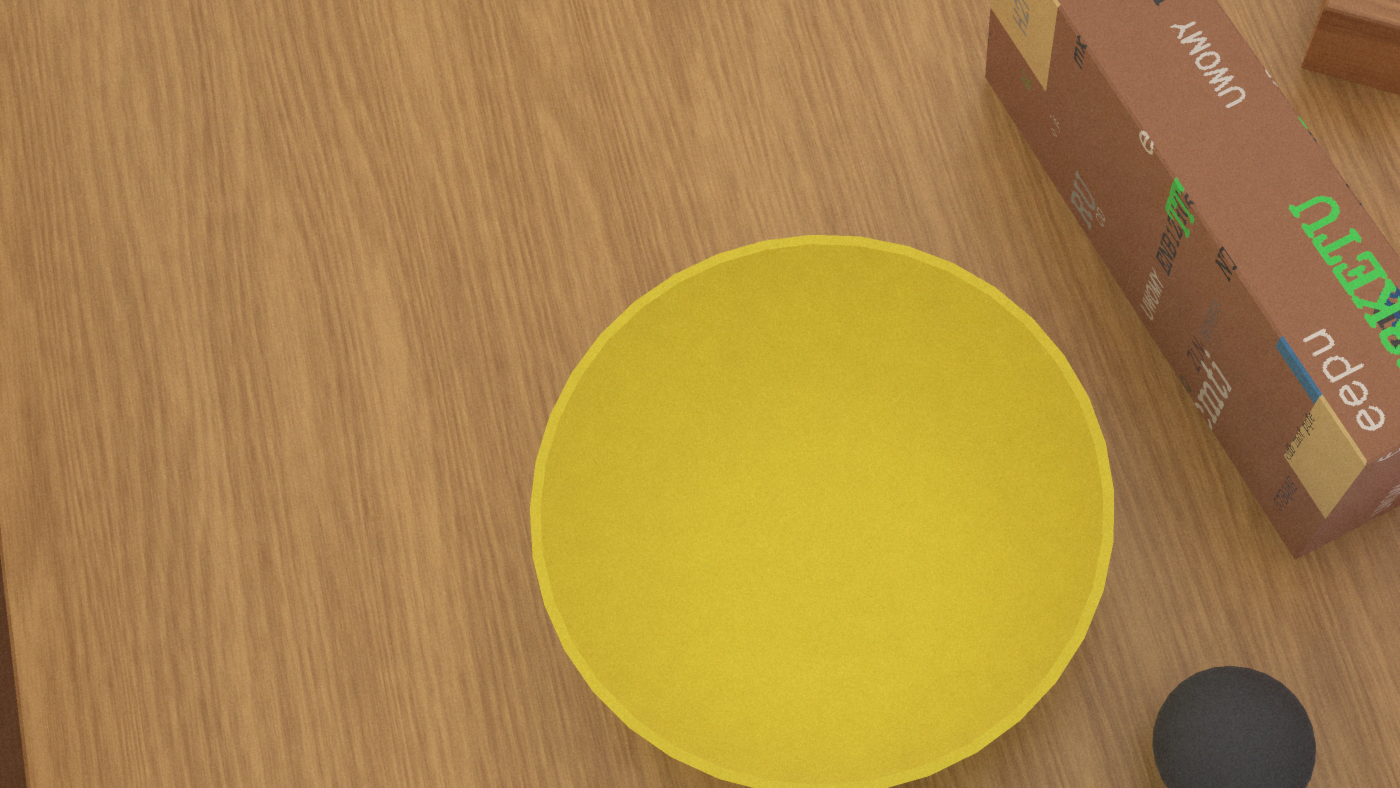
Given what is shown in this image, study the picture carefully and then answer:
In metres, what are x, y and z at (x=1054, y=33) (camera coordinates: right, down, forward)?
(0.100, -0.101, 0.527)

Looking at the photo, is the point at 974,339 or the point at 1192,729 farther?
the point at 974,339

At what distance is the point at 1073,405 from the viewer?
1.718ft

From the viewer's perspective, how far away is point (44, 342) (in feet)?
2.014

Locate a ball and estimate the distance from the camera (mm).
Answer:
[1233,733], 491 mm

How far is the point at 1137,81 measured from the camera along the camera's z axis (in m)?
0.503

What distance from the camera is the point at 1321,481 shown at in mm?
496

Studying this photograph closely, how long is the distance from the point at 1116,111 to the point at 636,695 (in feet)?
0.678

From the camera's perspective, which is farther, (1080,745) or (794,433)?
(794,433)

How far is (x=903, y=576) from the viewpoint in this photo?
55.3cm

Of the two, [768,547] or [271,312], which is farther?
[271,312]

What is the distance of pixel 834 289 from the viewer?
557mm

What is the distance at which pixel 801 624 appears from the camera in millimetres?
552

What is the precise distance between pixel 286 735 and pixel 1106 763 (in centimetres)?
24.1

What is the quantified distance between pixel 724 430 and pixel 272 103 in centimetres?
19.9

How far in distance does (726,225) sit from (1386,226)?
20.5cm

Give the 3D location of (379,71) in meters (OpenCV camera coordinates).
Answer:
(-0.109, -0.109, 0.636)

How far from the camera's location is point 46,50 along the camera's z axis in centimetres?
65.3
